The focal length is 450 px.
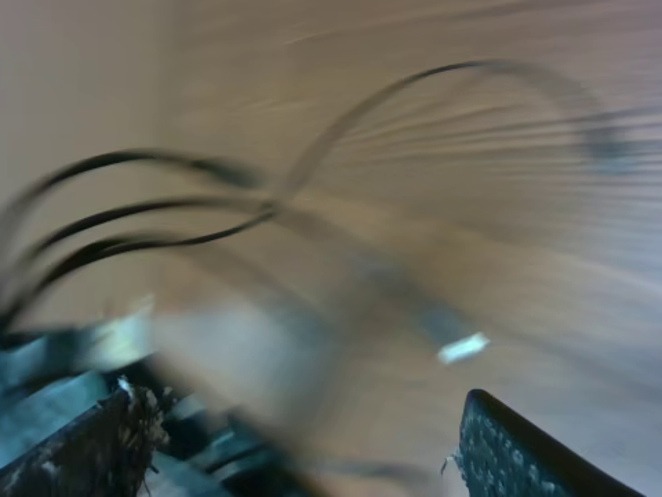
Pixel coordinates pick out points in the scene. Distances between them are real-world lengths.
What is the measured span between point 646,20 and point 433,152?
0.194 meters

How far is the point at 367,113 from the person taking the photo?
53.3cm

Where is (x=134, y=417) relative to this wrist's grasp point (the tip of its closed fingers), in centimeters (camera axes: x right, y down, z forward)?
(-3.2, -0.3, -1.3)

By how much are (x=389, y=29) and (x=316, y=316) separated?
0.357 m

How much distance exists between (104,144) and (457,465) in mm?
835

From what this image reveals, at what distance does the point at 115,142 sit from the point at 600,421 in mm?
907

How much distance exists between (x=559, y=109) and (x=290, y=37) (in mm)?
410

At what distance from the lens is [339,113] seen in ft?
1.855

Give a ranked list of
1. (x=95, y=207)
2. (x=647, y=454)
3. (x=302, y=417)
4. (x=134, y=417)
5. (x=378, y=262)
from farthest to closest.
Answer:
(x=95, y=207) → (x=302, y=417) → (x=378, y=262) → (x=647, y=454) → (x=134, y=417)

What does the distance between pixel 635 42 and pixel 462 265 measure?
0.222 metres

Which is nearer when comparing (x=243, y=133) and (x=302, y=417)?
(x=302, y=417)

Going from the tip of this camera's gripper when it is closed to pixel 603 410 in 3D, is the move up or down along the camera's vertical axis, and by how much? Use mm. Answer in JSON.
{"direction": "down", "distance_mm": 90}

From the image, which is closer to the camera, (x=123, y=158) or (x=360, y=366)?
(x=360, y=366)

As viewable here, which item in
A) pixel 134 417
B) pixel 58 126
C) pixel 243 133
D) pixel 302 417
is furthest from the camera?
pixel 58 126

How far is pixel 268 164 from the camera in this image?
2.192 feet

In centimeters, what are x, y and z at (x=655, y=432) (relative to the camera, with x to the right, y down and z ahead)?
(23.1, 13.1, 32.6)

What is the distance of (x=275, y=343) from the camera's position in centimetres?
63.6

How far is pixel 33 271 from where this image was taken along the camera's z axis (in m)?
0.839

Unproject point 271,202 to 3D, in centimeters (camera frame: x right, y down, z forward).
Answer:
(-8.9, -6.8, 65.8)

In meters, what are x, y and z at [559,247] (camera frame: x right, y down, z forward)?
(0.188, -0.001, 0.377)

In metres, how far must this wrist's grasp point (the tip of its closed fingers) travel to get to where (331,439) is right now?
0.498

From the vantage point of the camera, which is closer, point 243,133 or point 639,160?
point 639,160

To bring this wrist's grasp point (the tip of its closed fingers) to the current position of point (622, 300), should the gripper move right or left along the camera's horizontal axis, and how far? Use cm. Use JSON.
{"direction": "right", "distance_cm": 22.4}

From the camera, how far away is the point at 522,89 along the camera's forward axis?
1.325ft

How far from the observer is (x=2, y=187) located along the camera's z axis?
773 mm

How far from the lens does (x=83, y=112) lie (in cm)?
83.4

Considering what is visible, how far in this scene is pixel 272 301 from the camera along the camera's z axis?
2.118 ft
